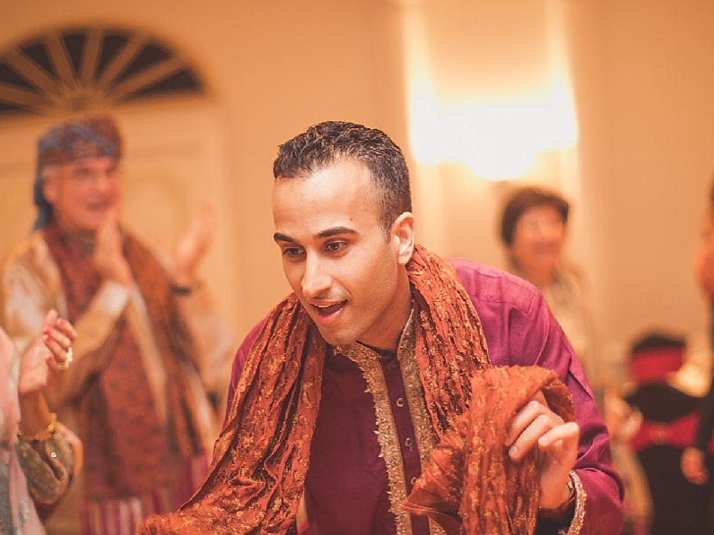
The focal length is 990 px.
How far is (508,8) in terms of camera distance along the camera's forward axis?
3646mm

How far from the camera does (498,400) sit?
184 cm

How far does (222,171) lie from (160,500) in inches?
52.1

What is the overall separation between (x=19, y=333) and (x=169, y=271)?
29.2 inches

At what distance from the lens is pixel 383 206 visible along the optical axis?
6.55ft

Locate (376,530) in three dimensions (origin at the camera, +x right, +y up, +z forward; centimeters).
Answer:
(4, -58, 216)

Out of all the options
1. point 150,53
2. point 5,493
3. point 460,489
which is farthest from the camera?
point 150,53

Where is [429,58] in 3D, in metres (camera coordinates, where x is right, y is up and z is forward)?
(0.27, 0.78, 3.68)

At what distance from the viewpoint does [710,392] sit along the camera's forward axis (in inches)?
140

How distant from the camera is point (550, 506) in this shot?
191cm

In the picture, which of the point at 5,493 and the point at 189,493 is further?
the point at 189,493

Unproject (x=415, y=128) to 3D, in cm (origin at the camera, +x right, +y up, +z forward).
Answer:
(22, 51, 366)

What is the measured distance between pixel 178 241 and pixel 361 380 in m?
2.13

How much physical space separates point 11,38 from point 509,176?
2003 mm

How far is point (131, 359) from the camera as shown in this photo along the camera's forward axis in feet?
11.5

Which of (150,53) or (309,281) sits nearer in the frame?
(309,281)

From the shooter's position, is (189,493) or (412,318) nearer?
(412,318)

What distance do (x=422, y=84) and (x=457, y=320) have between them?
1.76 meters

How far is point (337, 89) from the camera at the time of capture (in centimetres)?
367

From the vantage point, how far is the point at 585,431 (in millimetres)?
2031

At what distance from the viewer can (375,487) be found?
214 cm

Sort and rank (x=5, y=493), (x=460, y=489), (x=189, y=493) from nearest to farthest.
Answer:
(x=460, y=489) → (x=5, y=493) → (x=189, y=493)

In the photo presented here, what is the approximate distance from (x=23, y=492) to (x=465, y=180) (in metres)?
2.11
